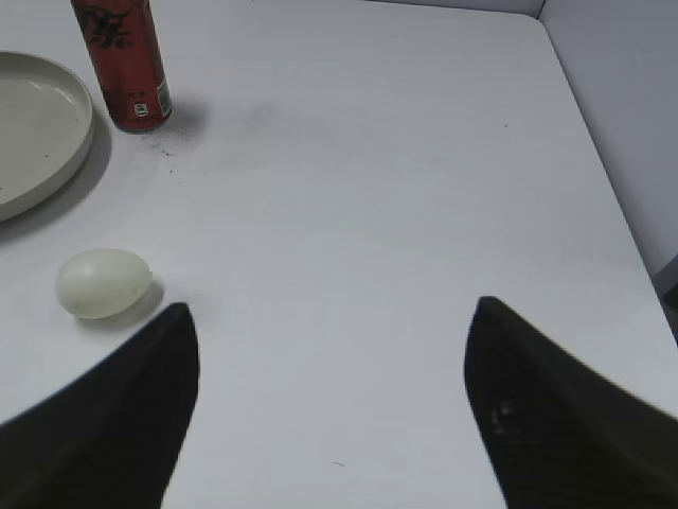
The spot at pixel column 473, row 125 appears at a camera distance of 513 millimetres.
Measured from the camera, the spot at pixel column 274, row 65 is 553 millimetres away.
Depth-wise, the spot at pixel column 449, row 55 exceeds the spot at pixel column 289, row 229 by 155 millimetres.
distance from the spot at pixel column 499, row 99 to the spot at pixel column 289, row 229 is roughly 272 millimetres
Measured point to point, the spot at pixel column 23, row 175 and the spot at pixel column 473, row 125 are 407 millimetres apart.
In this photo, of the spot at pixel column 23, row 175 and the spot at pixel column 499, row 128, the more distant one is the spot at pixel column 499, row 128.
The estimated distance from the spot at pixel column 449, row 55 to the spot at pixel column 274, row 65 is 194 millimetres.
